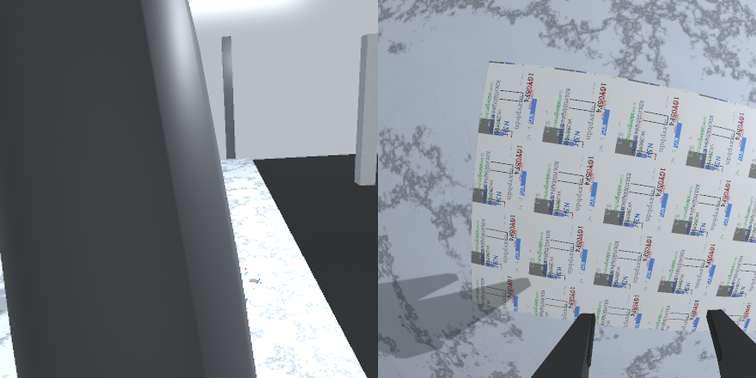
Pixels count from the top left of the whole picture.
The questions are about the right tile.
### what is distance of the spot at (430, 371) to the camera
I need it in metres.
0.307 metres

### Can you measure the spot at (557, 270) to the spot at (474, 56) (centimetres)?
18.7 centimetres

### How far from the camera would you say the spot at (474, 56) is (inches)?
9.0 inches

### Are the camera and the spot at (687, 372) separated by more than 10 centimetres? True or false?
True

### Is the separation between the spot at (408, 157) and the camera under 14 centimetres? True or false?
False

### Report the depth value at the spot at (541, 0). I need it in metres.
0.215 metres

